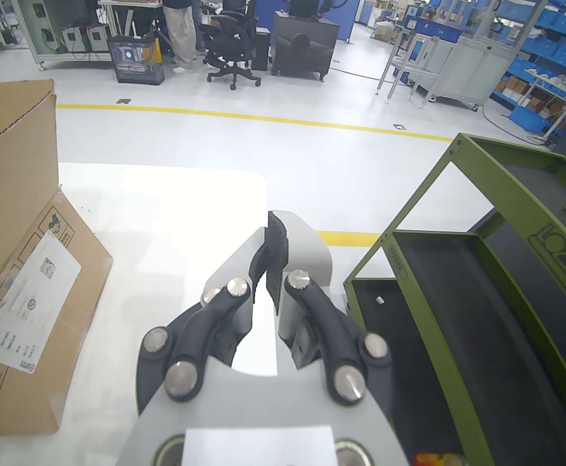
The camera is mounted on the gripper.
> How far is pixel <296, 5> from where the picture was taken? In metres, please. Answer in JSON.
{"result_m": 2.404}
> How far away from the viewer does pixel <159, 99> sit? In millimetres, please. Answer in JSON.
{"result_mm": 2136}
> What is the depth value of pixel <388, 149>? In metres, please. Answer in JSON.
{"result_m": 2.168}
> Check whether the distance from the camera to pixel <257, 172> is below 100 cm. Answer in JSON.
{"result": false}
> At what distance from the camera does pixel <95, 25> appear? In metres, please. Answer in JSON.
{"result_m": 2.083}
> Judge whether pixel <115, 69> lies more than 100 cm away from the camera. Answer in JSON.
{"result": true}
